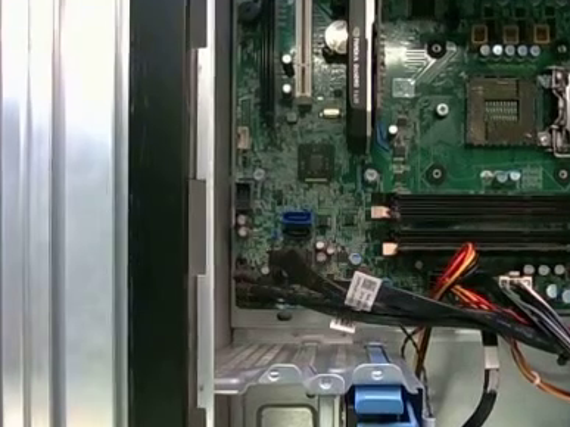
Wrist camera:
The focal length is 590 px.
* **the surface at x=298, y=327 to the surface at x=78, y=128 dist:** 184 mm
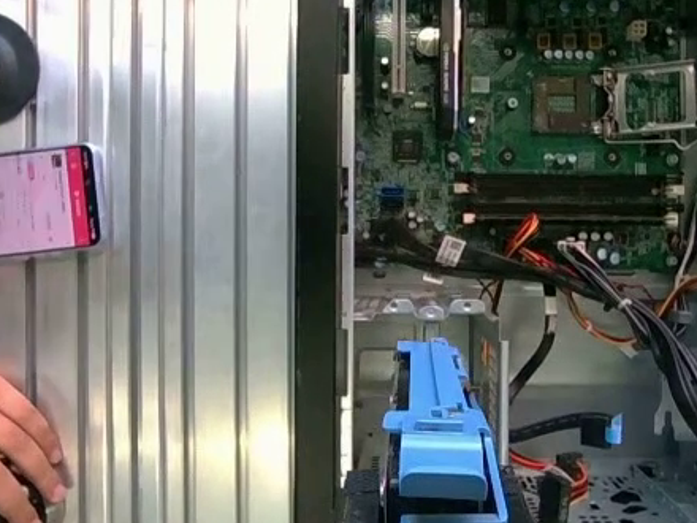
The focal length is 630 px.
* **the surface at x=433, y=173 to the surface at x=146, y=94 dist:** 220 mm
